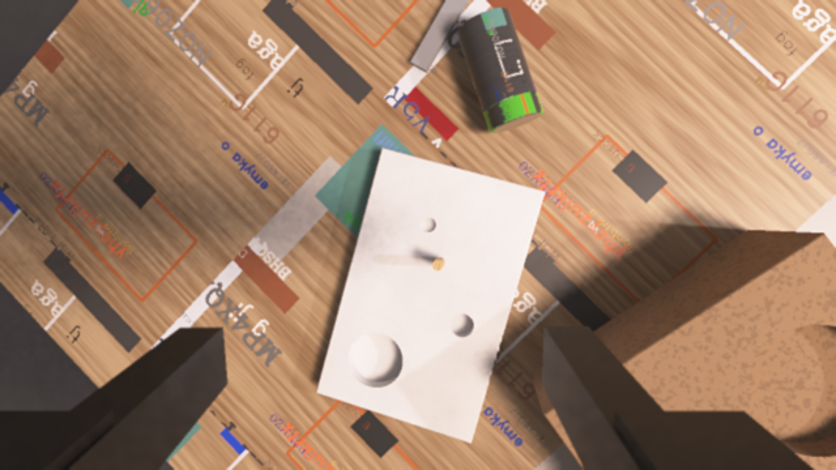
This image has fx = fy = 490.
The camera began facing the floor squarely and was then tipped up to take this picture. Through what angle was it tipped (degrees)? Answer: 7 deg
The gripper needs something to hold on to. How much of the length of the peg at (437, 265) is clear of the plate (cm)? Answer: 2 cm
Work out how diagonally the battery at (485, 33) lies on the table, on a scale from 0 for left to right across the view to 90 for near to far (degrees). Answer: 71 deg
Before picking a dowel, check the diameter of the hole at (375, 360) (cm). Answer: 3 cm
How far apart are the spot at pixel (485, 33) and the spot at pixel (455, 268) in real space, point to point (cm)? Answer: 11 cm
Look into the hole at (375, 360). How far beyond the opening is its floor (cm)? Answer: 1 cm
